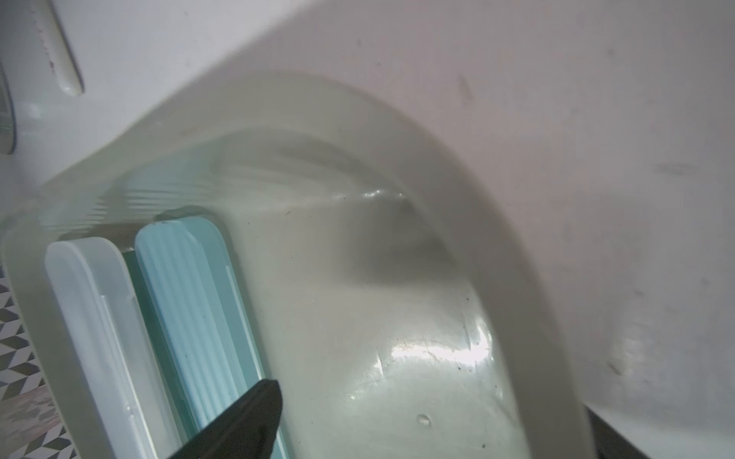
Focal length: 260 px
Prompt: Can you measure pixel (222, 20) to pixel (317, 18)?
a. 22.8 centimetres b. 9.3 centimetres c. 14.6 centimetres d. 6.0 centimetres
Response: d. 6.0 centimetres

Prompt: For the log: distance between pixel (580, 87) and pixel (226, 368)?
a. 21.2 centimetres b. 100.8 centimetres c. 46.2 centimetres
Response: a. 21.2 centimetres

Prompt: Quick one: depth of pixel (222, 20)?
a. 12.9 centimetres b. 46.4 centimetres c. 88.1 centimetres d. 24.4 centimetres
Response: a. 12.9 centimetres

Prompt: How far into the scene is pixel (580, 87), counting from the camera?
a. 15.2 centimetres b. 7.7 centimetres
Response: b. 7.7 centimetres

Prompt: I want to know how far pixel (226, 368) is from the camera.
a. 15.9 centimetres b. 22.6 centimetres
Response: a. 15.9 centimetres

